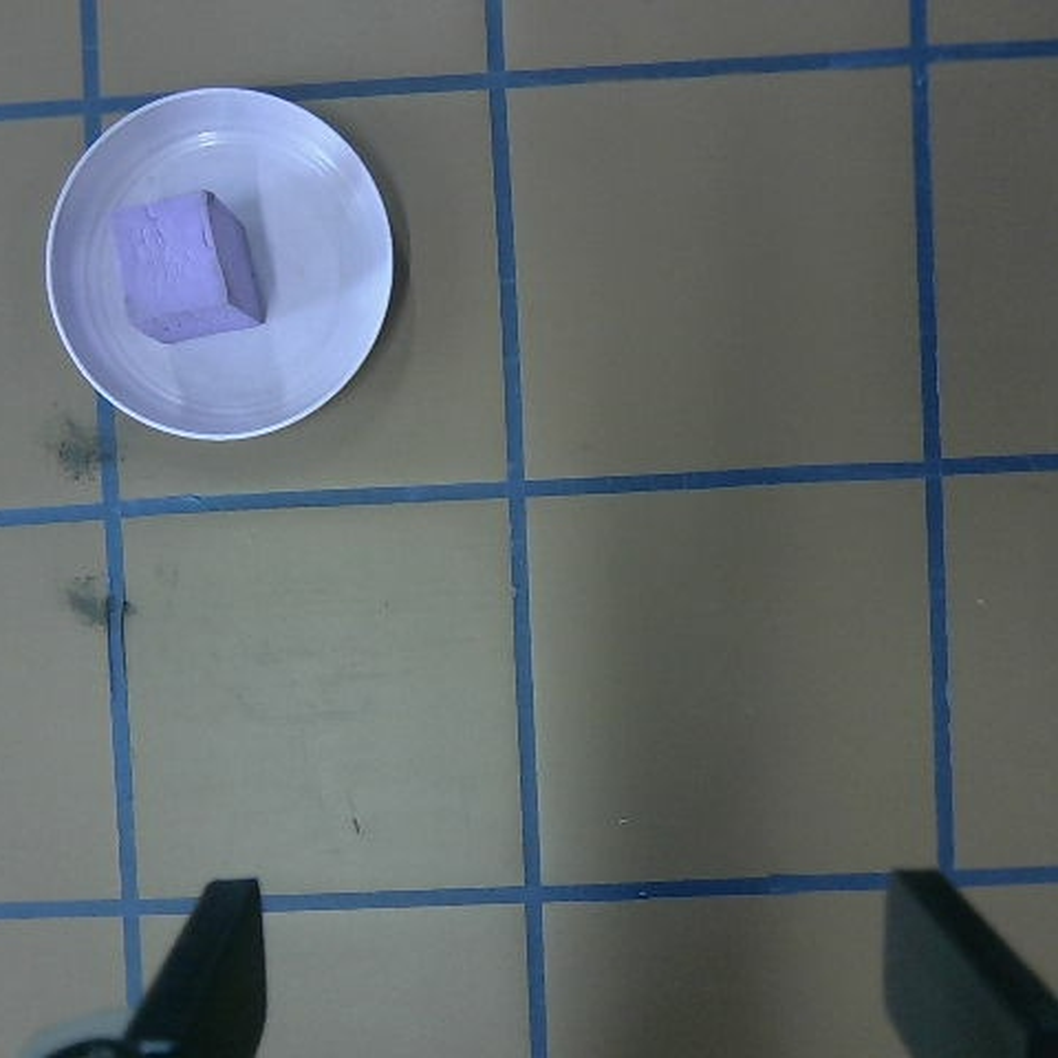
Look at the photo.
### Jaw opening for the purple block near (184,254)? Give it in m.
0.074

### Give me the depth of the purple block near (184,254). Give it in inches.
21.2

